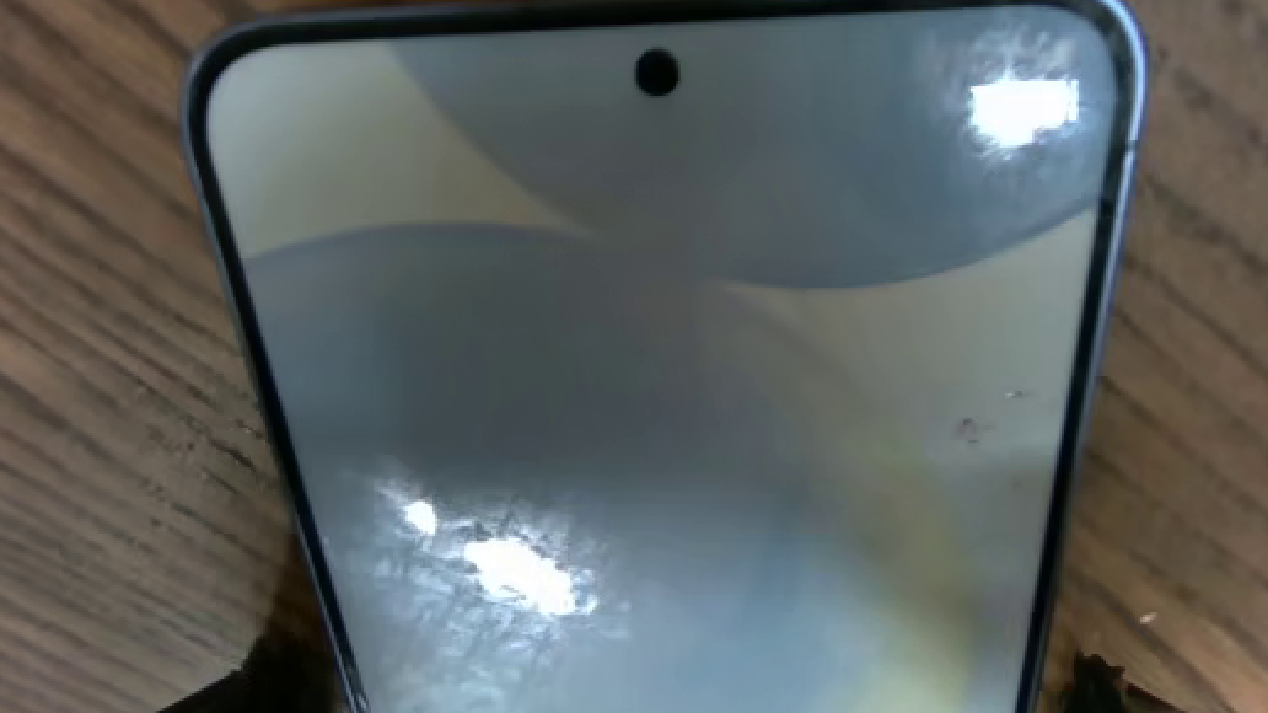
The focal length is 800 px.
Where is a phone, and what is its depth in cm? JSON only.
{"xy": [669, 254], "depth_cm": 6.7}
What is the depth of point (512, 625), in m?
0.084
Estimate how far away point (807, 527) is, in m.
0.079
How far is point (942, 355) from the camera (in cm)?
7.1
